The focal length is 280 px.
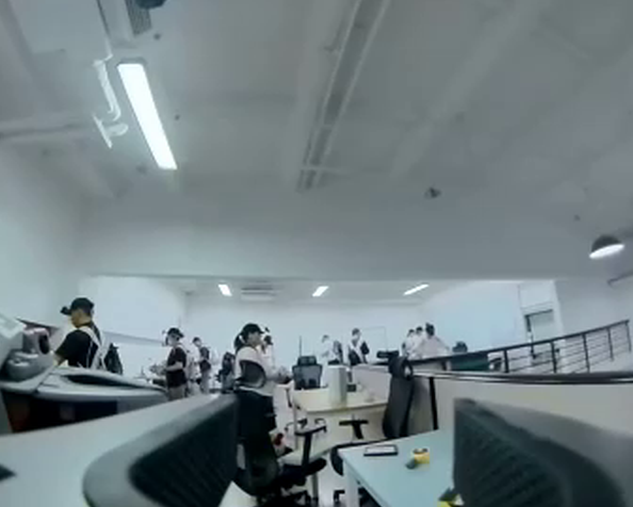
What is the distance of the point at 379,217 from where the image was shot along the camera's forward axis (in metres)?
3.979

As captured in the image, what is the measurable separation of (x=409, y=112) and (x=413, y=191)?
5.066ft

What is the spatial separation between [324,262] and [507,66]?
3045 mm

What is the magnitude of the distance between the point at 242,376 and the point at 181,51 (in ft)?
8.198

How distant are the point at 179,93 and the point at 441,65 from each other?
96.77 inches

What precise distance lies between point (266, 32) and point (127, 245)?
2884 mm

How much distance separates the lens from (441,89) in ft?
8.288

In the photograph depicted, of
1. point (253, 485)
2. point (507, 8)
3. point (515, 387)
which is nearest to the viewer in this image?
point (515, 387)

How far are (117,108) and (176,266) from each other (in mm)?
2030

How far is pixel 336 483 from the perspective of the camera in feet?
7.012

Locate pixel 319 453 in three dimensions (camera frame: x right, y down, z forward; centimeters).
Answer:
(-0.1, 144.8, 181.6)

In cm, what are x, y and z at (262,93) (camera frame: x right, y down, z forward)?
(-51.7, -148.8, 244.2)

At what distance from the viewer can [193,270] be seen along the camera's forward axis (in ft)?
10.927

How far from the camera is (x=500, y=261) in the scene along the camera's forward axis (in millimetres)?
4208

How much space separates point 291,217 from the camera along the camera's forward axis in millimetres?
3751

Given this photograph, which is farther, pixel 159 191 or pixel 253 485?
pixel 159 191

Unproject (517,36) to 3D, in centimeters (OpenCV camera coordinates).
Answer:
(176.8, -197.9, 182.9)

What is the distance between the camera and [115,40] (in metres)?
1.673

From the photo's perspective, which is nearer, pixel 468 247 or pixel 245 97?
pixel 245 97

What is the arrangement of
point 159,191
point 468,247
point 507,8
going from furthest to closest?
point 468,247
point 159,191
point 507,8

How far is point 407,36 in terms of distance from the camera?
201.2 cm

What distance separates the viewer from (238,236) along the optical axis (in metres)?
3.563

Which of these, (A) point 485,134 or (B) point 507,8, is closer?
(B) point 507,8
